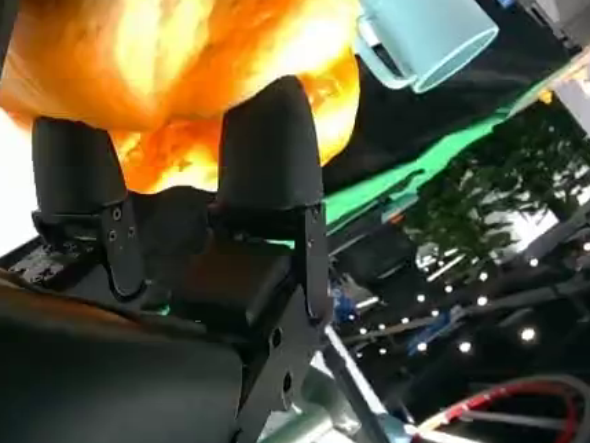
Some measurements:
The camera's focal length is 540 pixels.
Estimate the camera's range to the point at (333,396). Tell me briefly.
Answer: Roughly 4.4 ft.
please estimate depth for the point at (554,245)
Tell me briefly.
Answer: It's about 15.1 ft away.
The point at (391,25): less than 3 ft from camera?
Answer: Yep
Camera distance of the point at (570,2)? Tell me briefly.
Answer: 6.8 ft, roughly.
